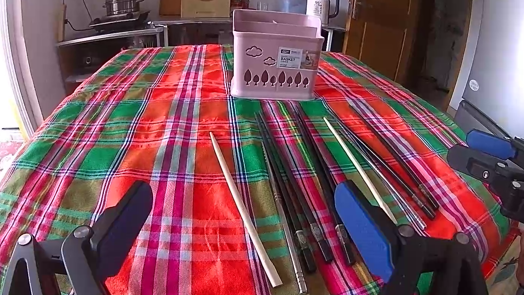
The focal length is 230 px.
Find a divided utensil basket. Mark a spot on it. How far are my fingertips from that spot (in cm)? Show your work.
Where the fingertips would meet: at (244, 176), depth ≈ 13.1 cm
Divided utensil basket: at (277, 47), depth ≈ 34.6 cm
Forward = object depth − fingertip depth = 34.6 − 13.1 = 21.5 cm
Right of the fingertips ≈ 5.1 cm
Down from the fingertips ≈ -14.2 cm
Total distance = √(forward² + right² + down²) = √(21.5² + 5.1² + (-14.2)²) = 26.3 cm
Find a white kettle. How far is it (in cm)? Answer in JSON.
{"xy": [317, 4], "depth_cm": 123.1}
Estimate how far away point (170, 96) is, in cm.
36.7
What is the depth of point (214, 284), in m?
0.126
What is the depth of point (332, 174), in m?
0.234
